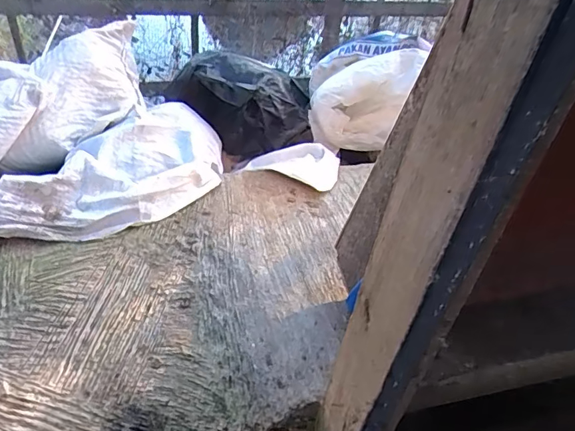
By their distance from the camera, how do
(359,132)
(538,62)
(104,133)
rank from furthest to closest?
(359,132)
(104,133)
(538,62)

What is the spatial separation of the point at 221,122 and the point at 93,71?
43.9 cm

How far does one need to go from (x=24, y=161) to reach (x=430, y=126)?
1.192m

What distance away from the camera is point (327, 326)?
1002mm

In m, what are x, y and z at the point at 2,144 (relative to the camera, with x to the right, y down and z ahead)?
(-0.742, -0.184, 1.197)

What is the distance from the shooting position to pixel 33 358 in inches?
38.10

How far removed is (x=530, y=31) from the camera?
349mm

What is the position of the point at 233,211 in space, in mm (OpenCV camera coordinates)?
(-143, -11, 1256)

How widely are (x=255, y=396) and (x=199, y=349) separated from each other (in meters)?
0.163

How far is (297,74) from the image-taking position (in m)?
2.423

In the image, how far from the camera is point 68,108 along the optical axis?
1317 mm

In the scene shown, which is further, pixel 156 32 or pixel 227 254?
pixel 156 32

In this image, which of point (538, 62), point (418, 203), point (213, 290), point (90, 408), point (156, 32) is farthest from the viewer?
point (156, 32)

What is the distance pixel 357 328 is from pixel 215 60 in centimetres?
118.3

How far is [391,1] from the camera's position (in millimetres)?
2283

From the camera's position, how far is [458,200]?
448 millimetres

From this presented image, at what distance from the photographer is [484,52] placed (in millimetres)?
402

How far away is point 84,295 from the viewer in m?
1.061

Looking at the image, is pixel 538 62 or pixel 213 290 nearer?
pixel 538 62

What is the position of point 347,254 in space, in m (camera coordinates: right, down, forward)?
(0.125, 0.082, 1.004)

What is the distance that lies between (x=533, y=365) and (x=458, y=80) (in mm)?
812

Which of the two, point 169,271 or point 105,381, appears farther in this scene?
point 169,271

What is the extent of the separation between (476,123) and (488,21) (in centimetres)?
8.2
